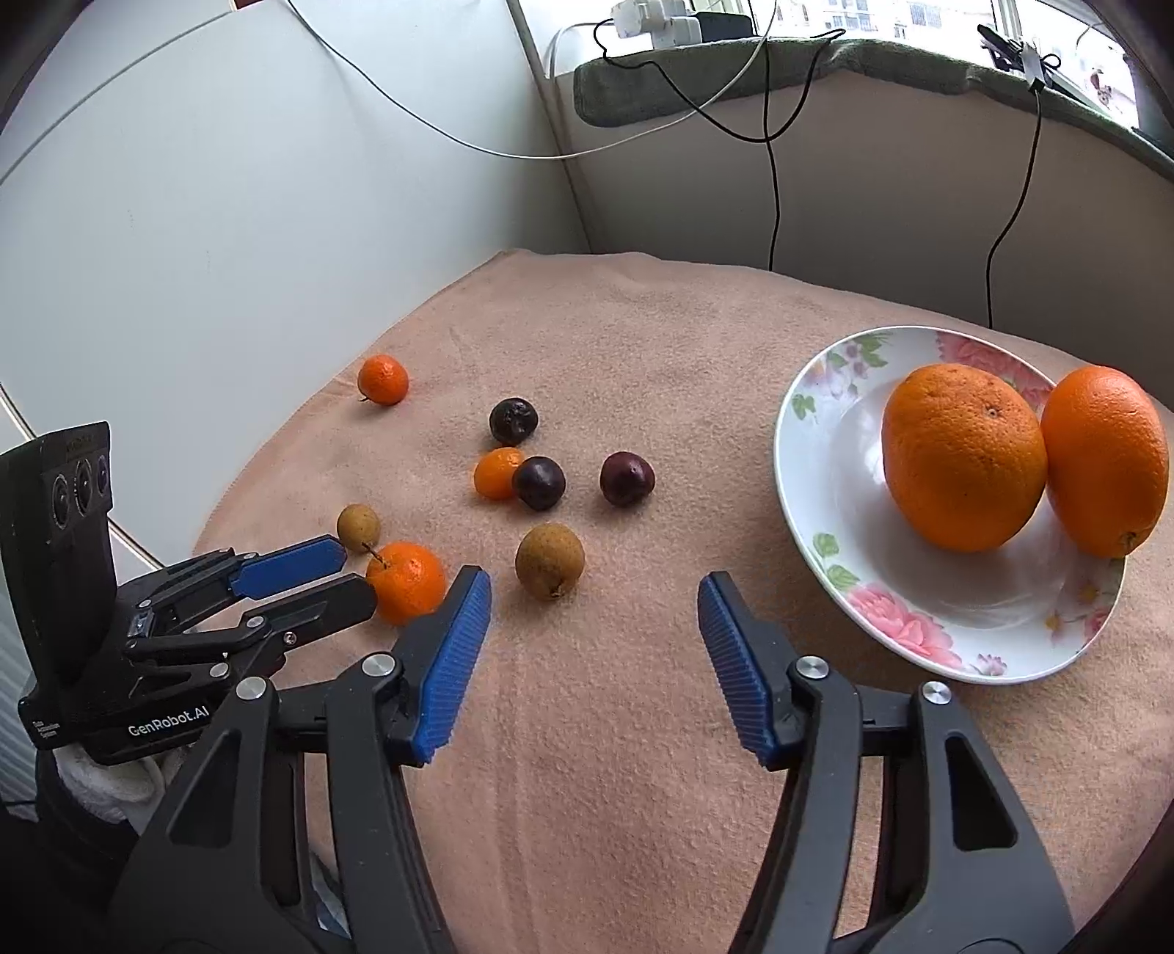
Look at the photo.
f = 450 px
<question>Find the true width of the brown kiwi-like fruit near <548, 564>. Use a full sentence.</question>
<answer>Edge to edge, the brown kiwi-like fruit near <548, 564> spans 26 millimetres.</answer>
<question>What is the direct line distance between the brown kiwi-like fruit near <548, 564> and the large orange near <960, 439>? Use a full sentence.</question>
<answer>The straight-line distance between the brown kiwi-like fruit near <548, 564> and the large orange near <960, 439> is 153 millimetres.</answer>
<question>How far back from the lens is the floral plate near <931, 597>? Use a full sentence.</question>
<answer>The floral plate near <931, 597> sits 122 millimetres from the camera.</answer>
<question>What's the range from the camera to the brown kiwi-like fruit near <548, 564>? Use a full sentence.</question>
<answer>Along the camera's viewing axis, the brown kiwi-like fruit near <548, 564> is 165 millimetres out.</answer>
